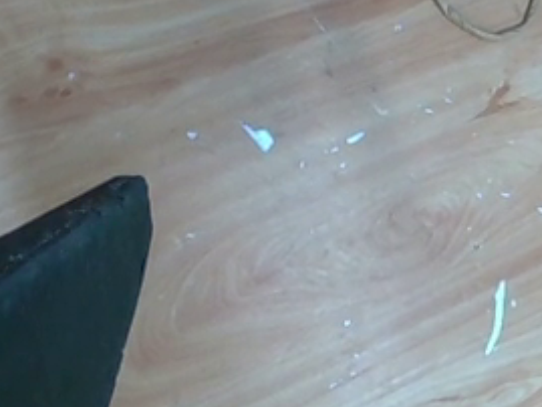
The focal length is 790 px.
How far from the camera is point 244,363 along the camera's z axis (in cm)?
33.2

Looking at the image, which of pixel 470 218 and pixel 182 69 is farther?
pixel 470 218

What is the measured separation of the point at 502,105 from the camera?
361 mm

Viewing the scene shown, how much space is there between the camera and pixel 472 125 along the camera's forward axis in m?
0.357

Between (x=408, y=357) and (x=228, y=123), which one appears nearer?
(x=228, y=123)

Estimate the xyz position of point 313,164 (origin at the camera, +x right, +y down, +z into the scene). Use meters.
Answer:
(0.018, -0.017, 0.338)

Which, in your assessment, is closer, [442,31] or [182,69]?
[182,69]

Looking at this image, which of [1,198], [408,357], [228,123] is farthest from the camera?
[408,357]

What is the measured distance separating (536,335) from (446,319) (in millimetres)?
49

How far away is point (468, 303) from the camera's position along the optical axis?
0.358m

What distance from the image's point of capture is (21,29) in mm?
307

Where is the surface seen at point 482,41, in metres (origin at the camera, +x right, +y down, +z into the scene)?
(0.100, -0.076, 0.358)

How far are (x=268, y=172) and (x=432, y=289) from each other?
0.091 m

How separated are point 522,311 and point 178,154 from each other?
0.175m

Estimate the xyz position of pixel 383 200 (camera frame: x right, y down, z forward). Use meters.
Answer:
(0.050, -0.001, 0.346)

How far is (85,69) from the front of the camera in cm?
31.4

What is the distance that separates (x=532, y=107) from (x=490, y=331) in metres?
0.107

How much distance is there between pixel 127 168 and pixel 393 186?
114mm

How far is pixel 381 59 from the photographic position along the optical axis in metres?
0.345

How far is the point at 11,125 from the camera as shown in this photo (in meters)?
0.308

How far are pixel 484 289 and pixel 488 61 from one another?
0.348ft

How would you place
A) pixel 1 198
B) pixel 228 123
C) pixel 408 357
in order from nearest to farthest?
pixel 1 198 < pixel 228 123 < pixel 408 357

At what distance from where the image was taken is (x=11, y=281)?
102 millimetres
